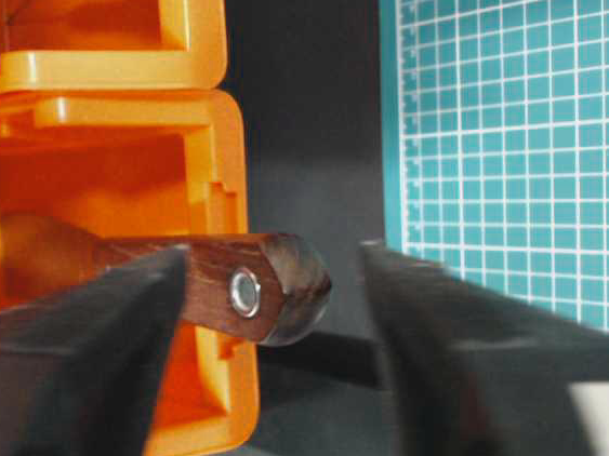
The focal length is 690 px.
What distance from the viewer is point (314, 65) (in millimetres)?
351

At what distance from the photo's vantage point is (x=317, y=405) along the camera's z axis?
34.6 centimetres

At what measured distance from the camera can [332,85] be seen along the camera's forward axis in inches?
13.55

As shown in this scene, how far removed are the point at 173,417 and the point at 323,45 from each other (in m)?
0.211

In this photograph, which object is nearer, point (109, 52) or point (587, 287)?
point (109, 52)

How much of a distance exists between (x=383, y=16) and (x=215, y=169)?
0.519ft

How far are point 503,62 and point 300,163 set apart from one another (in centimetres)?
11.9

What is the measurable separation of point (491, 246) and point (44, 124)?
7.54 inches

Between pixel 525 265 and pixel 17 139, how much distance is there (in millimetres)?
200

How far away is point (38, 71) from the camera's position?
16.8 cm

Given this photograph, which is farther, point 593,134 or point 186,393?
point 593,134

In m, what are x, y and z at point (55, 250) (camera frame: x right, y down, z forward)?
(-0.099, 0.009, 0.271)

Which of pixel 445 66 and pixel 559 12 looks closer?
pixel 559 12

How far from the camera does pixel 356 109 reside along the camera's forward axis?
0.336 m

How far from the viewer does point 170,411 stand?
21.0 centimetres

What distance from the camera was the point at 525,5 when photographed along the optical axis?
0.276 m

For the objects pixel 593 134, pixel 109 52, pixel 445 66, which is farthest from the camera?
pixel 445 66

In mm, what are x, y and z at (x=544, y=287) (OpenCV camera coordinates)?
(97, 24, 282)

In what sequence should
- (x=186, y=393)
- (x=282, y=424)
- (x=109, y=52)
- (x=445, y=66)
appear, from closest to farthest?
(x=109, y=52), (x=186, y=393), (x=445, y=66), (x=282, y=424)

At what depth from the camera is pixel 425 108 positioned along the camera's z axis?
31.1 cm

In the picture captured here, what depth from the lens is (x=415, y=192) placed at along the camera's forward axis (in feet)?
1.043

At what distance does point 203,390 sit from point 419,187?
5.93 inches

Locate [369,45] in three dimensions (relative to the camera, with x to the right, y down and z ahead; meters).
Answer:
(0.031, -0.087, 0.328)
